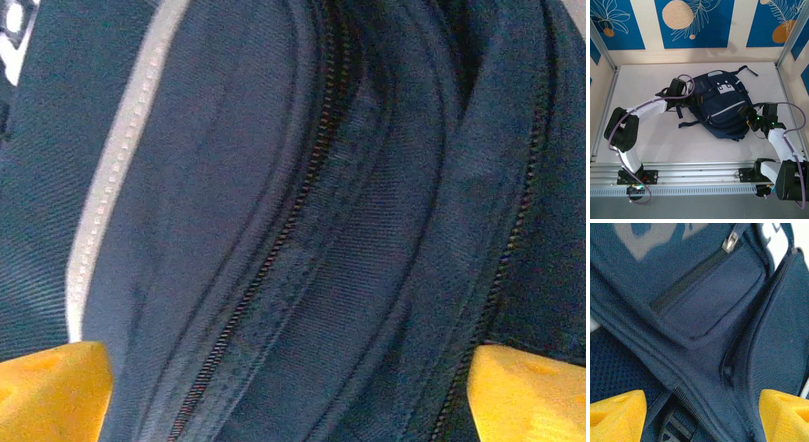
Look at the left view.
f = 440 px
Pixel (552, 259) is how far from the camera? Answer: approximately 10.4 centimeters
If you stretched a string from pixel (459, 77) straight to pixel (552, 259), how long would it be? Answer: approximately 4.8 centimeters
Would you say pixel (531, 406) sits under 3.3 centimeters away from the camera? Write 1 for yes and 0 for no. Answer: 0
